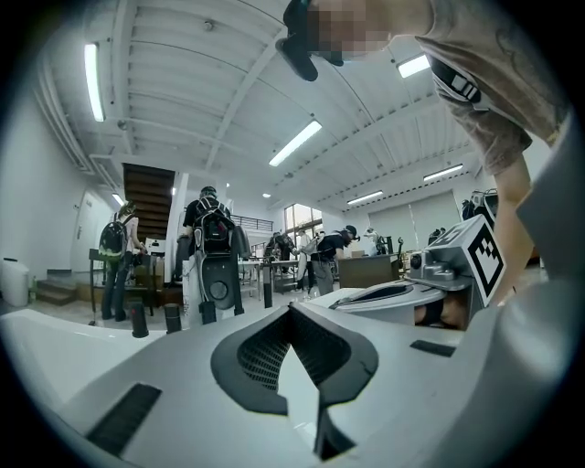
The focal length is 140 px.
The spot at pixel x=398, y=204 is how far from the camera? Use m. 4.382 m
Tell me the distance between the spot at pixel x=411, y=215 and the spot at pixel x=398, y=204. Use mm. 631 mm
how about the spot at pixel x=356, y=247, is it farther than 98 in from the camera yes
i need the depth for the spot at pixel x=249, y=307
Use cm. 216.7 cm
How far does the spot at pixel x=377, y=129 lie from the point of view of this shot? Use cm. 176.5 cm
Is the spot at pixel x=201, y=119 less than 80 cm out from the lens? no
